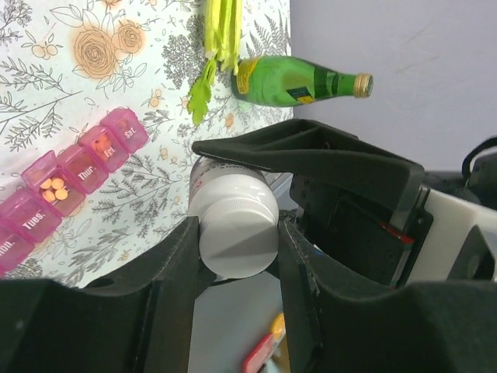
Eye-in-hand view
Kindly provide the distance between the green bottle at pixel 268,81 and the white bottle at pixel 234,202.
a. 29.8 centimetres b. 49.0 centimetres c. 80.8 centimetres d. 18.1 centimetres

a. 29.8 centimetres

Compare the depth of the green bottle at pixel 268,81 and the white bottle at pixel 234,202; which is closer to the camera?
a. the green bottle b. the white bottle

b. the white bottle

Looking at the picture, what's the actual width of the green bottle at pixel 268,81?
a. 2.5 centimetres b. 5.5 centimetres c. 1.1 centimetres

b. 5.5 centimetres

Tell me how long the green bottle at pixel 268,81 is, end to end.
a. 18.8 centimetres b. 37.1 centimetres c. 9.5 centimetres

a. 18.8 centimetres

